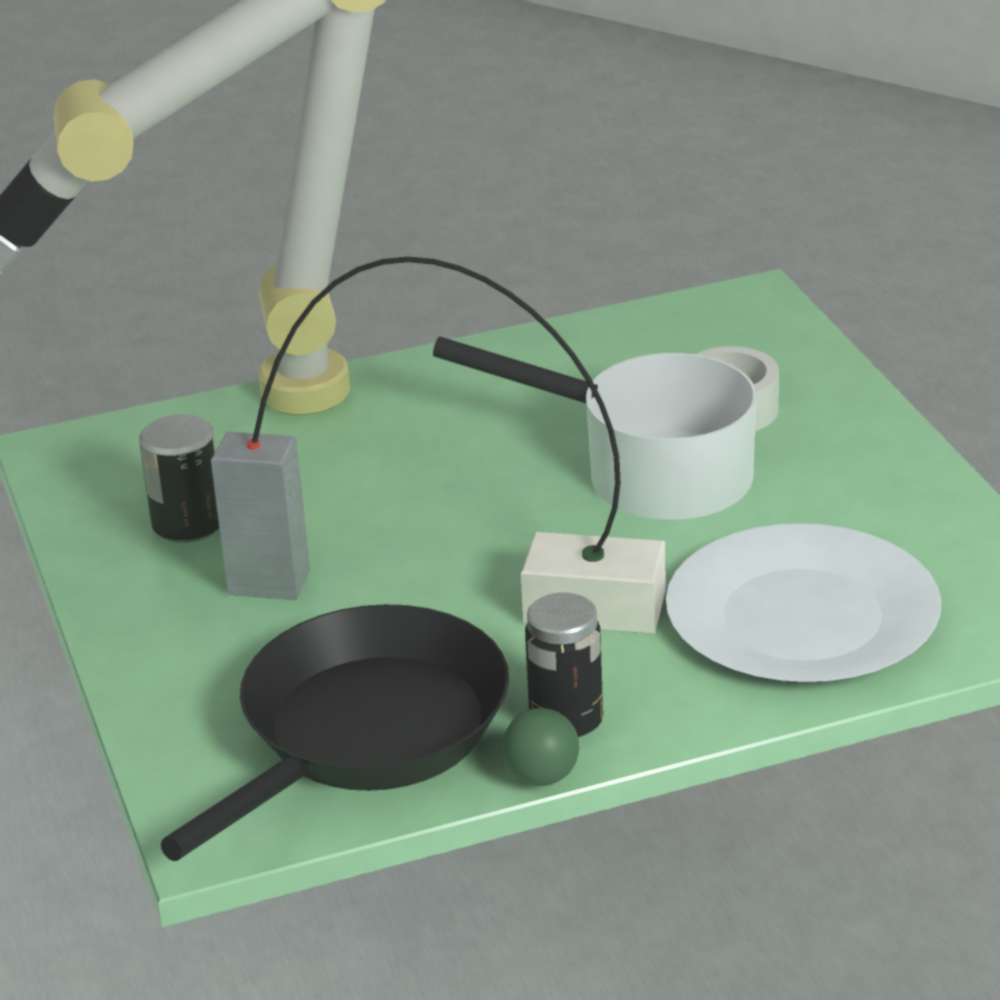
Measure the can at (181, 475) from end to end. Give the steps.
Physical size ≈ 12.6 cm
Edge pixels: (173, 415), (191, 541)
Size in the image = √((191 − 173)² + (541 − 415)²) = 127 px
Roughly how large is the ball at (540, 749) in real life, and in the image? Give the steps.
Physical size ≈ 6.5 cm
Edge pixels: (540, 708), (540, 785)
Size in the image = 785 − 708 = 77 px
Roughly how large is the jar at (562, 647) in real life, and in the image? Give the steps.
Physical size ≈ 10.9 cm
Edge pixels: (561, 592), (565, 716)
Size in the image = √((565 − 561)² + (716 − 592)²) = 124 px
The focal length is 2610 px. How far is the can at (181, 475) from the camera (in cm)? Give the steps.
Distance from the camera = focal length × physical size ÷ size in the image = 2610 × 12.6 ÷ 127 = 258.9 cm
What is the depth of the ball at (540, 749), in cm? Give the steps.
Distance from the camera = focal length × physical size ÷ size in the image = 2610 × 6.5 ÷ 77 = 220.3 cm
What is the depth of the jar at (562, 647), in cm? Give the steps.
Distance from the camera = focal length × physical size ÷ size in the image = 2610 × 10.9 ÷ 124 = 229.4 cm
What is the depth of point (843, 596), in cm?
246.3
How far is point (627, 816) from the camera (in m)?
3.51
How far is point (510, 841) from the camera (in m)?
3.48
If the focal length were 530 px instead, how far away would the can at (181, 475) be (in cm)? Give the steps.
Distance from the camera = focal length × physical size ÷ size in the image = 530 × 12.6 ÷ 127 = 52.6 cm
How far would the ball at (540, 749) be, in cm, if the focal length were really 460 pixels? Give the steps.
Distance from the camera = focal length × physical size ÷ size in the image = 460 × 6.5 ÷ 77 = 38.8 cm
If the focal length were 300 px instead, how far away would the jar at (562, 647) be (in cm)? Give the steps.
Distance from the camera = focal length × physical size ÷ size in the image = 300 × 10.9 ÷ 124 = 26.4 cm
